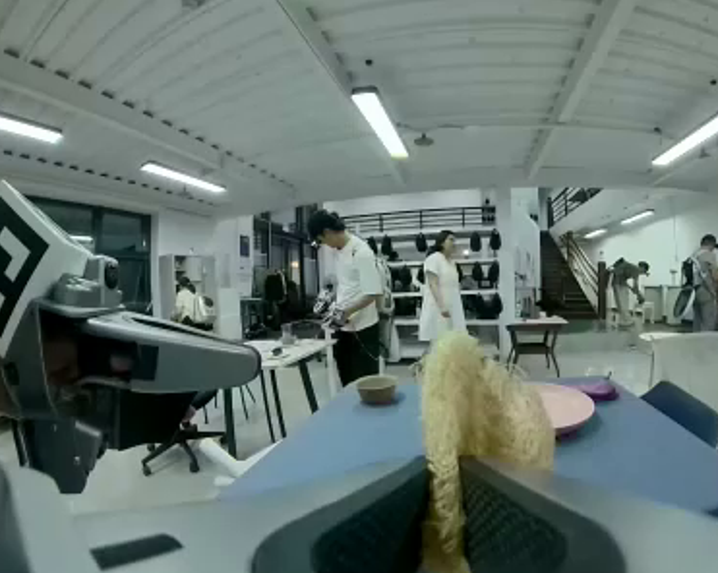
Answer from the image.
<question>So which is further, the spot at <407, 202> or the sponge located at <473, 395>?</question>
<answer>the spot at <407, 202></answer>
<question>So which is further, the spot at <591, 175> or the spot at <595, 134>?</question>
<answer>the spot at <591, 175></answer>
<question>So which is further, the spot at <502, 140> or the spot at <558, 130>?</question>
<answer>the spot at <502, 140></answer>
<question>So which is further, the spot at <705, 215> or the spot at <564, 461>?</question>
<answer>the spot at <705, 215></answer>
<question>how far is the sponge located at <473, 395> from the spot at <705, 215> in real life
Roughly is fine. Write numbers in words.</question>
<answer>five hundred fifty-five centimetres</answer>
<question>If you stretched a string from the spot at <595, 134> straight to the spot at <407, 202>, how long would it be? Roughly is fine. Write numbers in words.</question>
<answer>two hundred ninety-three centimetres</answer>
